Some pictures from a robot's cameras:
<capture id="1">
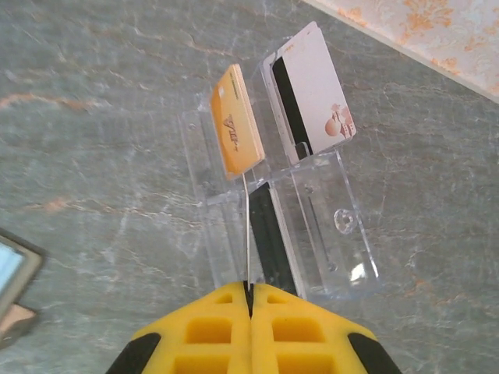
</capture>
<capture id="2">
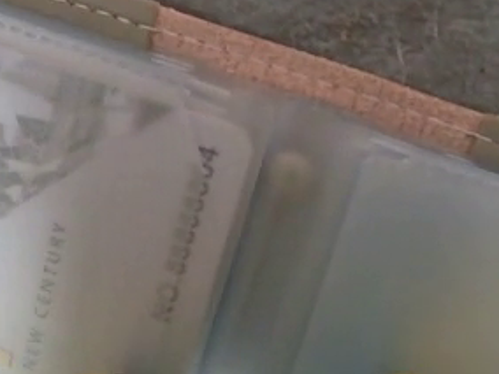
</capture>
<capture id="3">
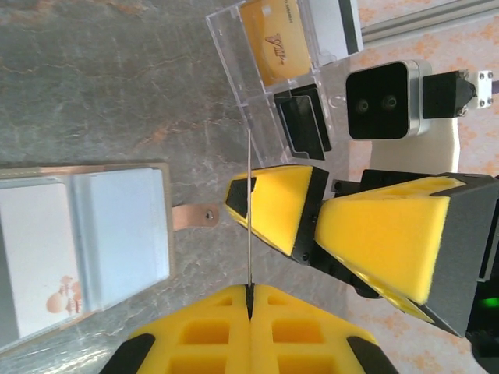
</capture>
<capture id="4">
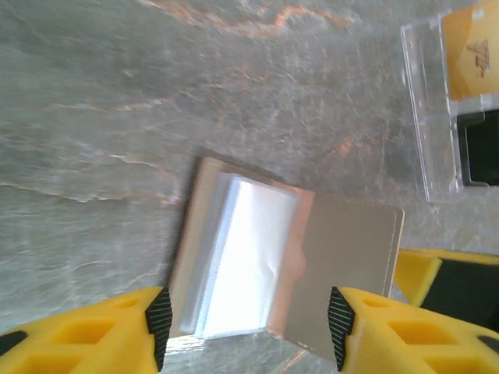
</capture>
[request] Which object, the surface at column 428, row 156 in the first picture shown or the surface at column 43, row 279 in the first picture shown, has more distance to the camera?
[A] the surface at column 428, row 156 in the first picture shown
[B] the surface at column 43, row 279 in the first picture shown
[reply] A
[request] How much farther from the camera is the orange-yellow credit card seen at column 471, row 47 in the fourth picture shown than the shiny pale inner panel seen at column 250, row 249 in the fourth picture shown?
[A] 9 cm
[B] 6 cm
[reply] A
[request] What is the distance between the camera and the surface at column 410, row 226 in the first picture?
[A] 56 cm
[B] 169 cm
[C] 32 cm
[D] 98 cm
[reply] C
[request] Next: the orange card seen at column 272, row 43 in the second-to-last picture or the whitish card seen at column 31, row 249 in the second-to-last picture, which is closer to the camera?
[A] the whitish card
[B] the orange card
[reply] A
